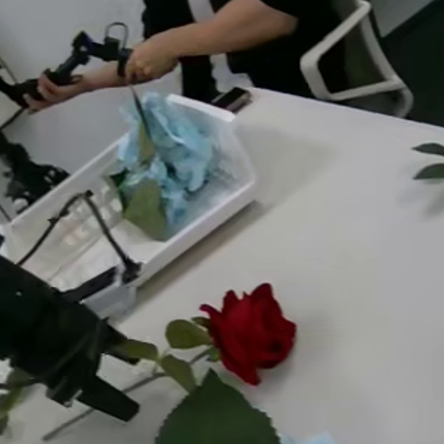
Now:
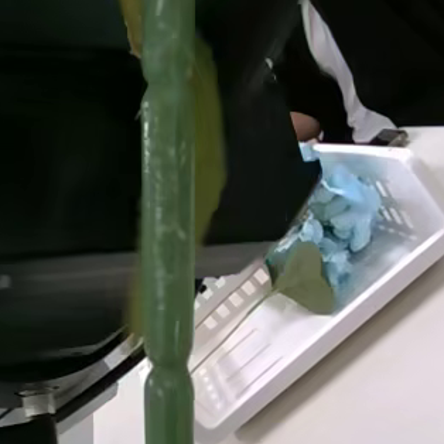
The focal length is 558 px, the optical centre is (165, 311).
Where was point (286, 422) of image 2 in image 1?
[120, 323]
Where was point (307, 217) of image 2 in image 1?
[155, 158]
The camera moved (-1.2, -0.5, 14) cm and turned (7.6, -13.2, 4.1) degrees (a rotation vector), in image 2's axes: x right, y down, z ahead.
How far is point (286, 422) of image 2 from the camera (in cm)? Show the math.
Match in image 1: (120, 323)
Lens distortion: small
With the camera's turn undone = (120, 323) rotated by (-7.6, 13.2, -4.1) degrees = (253, 397)
Parallax in x = 253 − 286 = -33 px
Pixels from centre = 253 − 165 = 88 px
Depth = (focal length × move right − pixels from centre × move ahead) / parallax = (558 × (-1.2) − 88 × 14) / (-33) = (-669.6 − 1232) / (-33) = -1901.6 / (-33) = 57.6 cm
